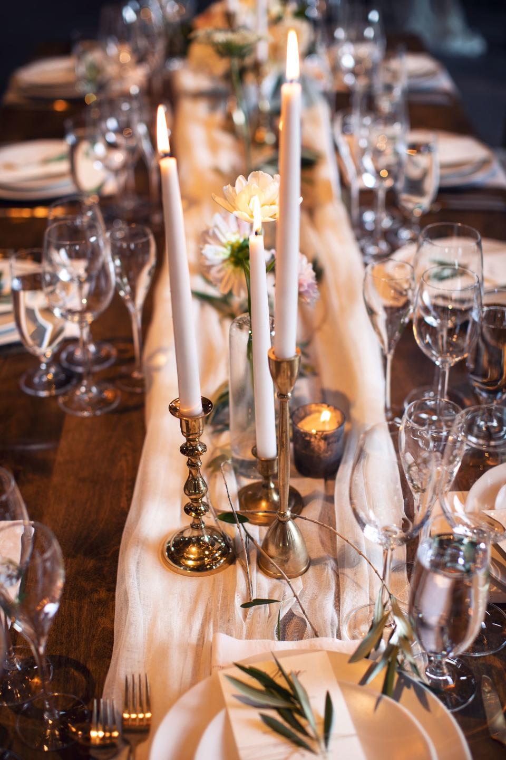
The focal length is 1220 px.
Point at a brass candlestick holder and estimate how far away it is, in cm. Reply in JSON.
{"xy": [283, 526], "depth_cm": 106.1}
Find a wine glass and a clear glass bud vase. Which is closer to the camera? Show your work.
Wine glass: at (387, 504), depth ~ 101.4 cm
Clear glass bud vase: at (243, 395), depth ~ 116.3 cm
Depths: 101.4 < 116.3
Answer: wine glass
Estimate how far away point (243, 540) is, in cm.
109.5
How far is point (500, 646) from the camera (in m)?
1.008
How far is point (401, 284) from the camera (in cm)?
124.5
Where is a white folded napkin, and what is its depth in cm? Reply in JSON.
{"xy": [267, 645], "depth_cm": 98.2}
